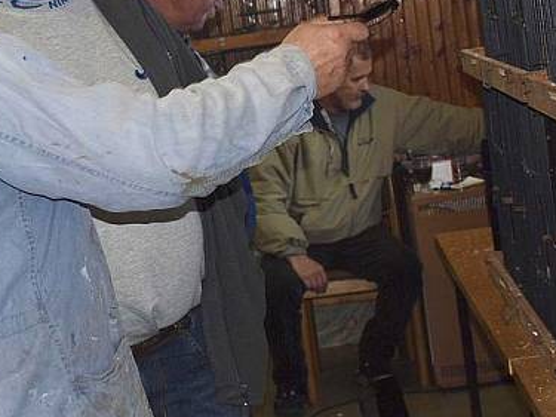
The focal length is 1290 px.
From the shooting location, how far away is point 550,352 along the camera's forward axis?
306 cm

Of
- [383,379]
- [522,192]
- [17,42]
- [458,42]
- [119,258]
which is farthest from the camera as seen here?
[458,42]

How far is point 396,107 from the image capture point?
6004 millimetres

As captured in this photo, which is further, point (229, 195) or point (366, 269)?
point (366, 269)

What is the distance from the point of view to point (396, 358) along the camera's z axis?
6.68m

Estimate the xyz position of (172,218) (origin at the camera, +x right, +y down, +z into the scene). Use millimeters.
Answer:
(-198, 20, 2433)

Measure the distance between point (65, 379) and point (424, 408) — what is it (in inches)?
167

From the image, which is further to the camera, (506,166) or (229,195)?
(506,166)

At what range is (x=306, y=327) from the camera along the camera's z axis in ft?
19.5

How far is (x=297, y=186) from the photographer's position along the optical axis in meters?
5.94

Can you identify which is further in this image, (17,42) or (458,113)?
(458,113)

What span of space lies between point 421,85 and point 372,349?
2110 millimetres

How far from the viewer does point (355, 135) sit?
19.4ft

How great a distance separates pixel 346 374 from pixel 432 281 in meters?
0.82

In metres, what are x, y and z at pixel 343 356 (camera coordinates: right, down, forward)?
(0.34, 0.78, 6.87)

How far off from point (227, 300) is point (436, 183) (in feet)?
11.5

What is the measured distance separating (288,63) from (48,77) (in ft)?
1.10

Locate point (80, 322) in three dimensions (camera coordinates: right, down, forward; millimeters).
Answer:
(-262, 152, 1714)

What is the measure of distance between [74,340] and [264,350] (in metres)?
1.02

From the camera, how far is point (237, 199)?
2.74m

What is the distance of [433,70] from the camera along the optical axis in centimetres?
724

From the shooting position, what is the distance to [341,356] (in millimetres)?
6877

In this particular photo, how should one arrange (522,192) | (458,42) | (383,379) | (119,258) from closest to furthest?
(119,258), (522,192), (383,379), (458,42)
